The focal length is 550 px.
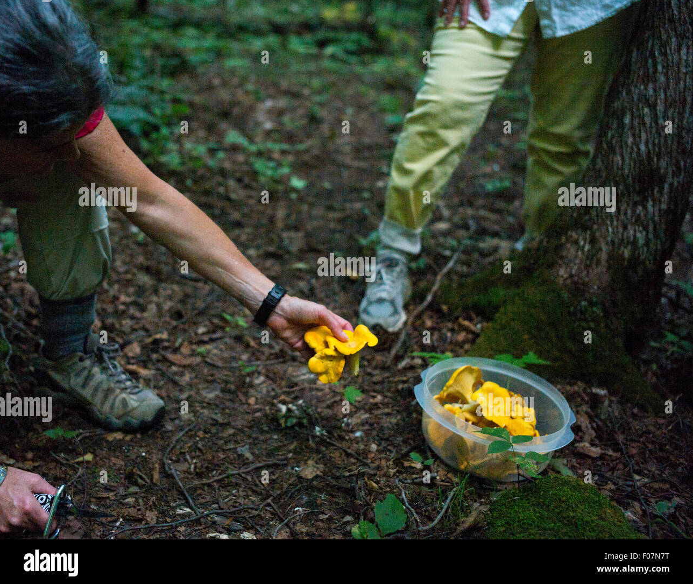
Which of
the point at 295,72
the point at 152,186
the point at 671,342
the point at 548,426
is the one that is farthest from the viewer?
the point at 295,72

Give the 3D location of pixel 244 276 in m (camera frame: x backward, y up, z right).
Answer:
(-1.95, 0.05, -0.36)

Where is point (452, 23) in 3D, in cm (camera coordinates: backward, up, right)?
(-254, 123, 49)

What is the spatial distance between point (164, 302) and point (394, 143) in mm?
2856

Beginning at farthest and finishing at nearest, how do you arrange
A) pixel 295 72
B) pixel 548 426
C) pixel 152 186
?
pixel 295 72 > pixel 548 426 > pixel 152 186

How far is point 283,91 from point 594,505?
16.8ft

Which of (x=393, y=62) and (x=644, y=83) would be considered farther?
(x=393, y=62)

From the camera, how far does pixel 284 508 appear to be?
1.98 meters

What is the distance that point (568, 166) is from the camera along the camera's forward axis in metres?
2.89

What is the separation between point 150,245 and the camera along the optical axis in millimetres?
3555

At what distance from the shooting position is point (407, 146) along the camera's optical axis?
266 cm

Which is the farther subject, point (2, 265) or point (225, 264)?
point (2, 265)

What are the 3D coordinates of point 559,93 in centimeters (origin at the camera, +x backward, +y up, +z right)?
(-272, 98, 105)

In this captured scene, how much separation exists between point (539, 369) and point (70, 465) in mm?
1951

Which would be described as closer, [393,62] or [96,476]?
[96,476]

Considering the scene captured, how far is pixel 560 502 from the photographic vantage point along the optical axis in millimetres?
1762

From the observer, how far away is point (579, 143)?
2829 millimetres

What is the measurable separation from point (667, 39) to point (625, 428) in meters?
1.60

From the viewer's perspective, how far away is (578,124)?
109 inches

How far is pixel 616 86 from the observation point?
245 cm

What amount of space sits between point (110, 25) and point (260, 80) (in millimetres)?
2336

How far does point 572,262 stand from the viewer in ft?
8.32

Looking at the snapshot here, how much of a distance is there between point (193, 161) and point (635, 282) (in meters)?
3.26
